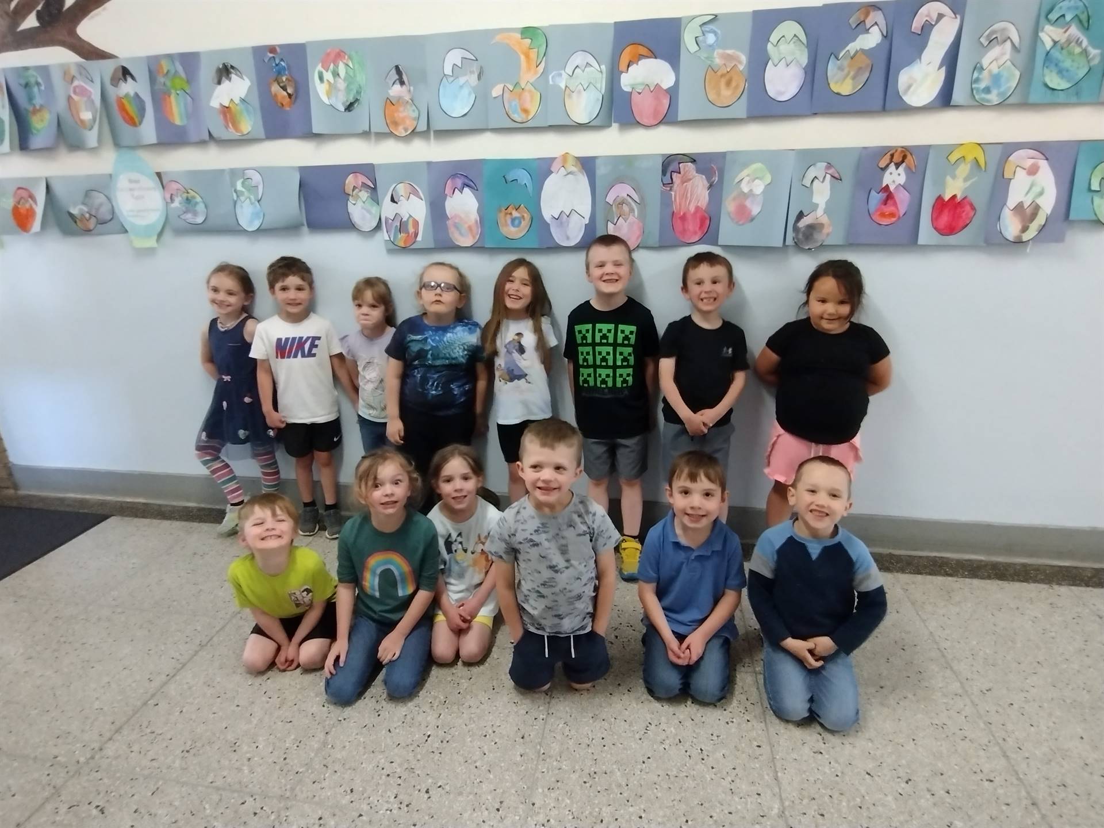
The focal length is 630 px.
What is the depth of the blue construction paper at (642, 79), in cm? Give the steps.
Endpoints: (648, 19), (644, 126)
True size ≈ 31.4 cm
Size in the image = sqrt((648 - 644)^2 + (126 - 19)^2) = 107 px
Distance = focal length * true size / size in the image = 630 * 31.4 / 107 = 184.9 cm
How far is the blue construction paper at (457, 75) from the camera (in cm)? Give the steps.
Endpoints: (456, 32), (458, 130)
True size ≈ 30.2 cm
Size in the image = sqrt((458 - 456)^2 + (130 - 32)^2) = 98 px
Distance = focal length * true size / size in the image = 630 * 30.2 / 98 = 194.1 cm
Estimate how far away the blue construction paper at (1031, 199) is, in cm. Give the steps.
Endpoints: (1028, 142), (1028, 243)
True size ≈ 28.4 cm
Size in the image = 243 - 142 = 101 px
Distance = focal length * true size / size in the image = 630 * 28.4 / 101 = 177.1 cm
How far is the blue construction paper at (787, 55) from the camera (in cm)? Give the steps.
Endpoints: (786, 8), (778, 116)
True size ≈ 30.5 cm
Size in the image = sqrt((786 - 778)^2 + (116 - 8)^2) = 108 px
Distance = focal length * true size / size in the image = 630 * 30.5 / 108 = 177.9 cm
